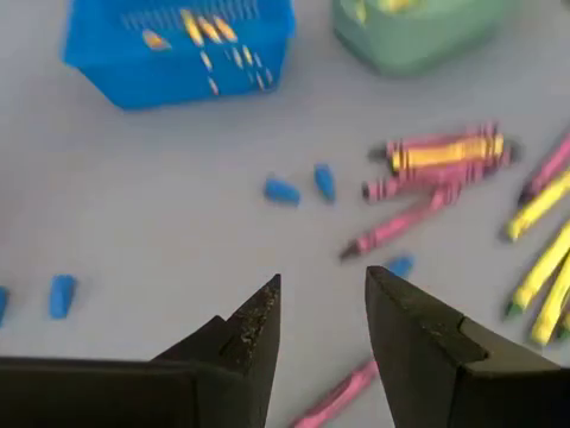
farther-by point (267, 258) vs point (455, 352) - 17.3cm
point (130, 111) or point (77, 258) farther away - point (130, 111)
depth of point (527, 159) - 26.4cm
point (234, 63) camera range - 26.5cm
camera range to point (203, 304) - 22.0cm
measured distance point (527, 159) to point (455, 352) - 25.3cm
range point (130, 111) to point (203, 304) - 16.5cm
